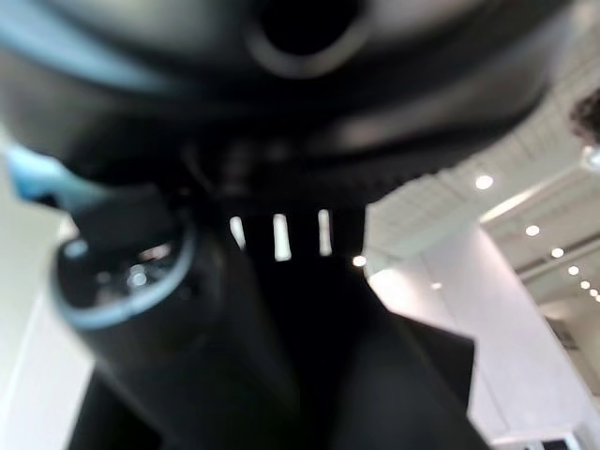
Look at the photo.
range offset the surface at [365, 296] behind the surface at [490, 140] (centimetres): 2.5
the surface at [296, 186] to the surface at [419, 414] dist (centimetres): 5.9
the surface at [419, 414] distance to camera (centimetres): 6.4
range the surface at [192, 427] to the surface at [238, 210] (centimetres): 5.1
Euclidean the surface at [490, 140]–the surface at [13, 130] (centimetres): 9.4
camera range to the surface at [296, 186] (centimetres): 6.3
